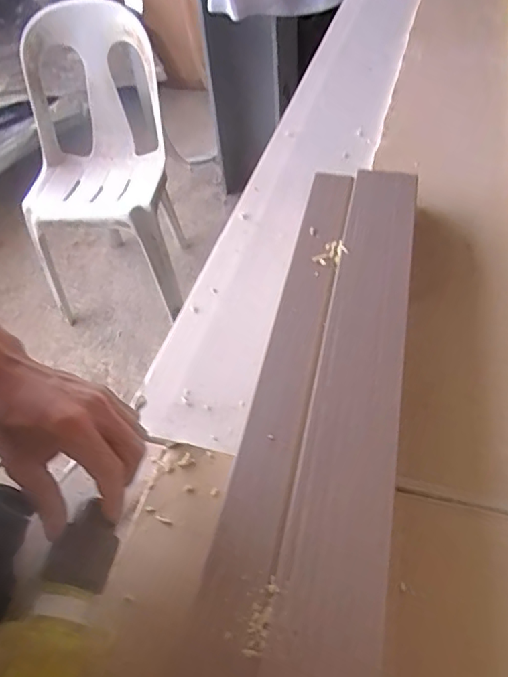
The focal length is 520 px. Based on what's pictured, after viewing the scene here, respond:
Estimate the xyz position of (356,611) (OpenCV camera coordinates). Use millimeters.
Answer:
(66, 176, 321)

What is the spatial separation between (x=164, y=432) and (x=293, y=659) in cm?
20.7

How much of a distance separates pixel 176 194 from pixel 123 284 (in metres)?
0.63

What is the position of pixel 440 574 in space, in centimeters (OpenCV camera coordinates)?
(13.0, 16.4, 34.6)

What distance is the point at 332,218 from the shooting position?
1.859 ft

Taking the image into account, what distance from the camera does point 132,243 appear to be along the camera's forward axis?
6.905 ft

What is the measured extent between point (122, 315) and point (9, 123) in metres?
1.21

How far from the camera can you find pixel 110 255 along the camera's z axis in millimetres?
2153

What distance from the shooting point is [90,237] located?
219.5cm

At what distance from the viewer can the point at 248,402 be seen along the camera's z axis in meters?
0.46

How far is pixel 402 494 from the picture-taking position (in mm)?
389

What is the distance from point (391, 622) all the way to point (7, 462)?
10.57 inches

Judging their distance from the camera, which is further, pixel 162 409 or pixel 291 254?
pixel 291 254

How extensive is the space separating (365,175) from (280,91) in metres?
1.67

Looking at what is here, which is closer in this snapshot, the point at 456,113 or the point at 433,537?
the point at 433,537

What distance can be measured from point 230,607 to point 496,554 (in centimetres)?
19.2

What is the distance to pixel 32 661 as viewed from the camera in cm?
27.2

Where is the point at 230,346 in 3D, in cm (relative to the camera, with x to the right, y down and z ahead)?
(-2.3, 0.9, 51.3)

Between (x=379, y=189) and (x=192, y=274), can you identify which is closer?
(x=379, y=189)

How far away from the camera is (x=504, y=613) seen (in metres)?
0.32

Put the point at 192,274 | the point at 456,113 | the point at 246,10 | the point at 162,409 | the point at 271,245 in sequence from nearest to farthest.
the point at 162,409, the point at 271,245, the point at 456,113, the point at 246,10, the point at 192,274

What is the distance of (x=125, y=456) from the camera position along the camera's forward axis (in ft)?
1.14

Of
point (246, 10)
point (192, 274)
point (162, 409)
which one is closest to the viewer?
point (162, 409)
